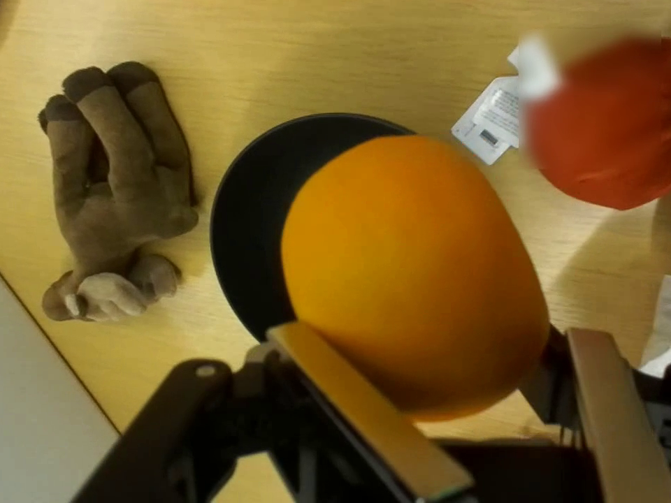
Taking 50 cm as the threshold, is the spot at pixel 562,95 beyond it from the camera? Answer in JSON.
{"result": false}
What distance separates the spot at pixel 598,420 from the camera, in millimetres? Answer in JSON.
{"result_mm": 94}
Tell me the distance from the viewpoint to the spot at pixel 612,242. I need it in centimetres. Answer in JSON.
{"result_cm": 30.8}
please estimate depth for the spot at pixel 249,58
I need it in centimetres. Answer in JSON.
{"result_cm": 33.4}
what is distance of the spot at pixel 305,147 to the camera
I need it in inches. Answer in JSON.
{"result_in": 12.0}
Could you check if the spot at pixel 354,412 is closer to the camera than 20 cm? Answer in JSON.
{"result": true}
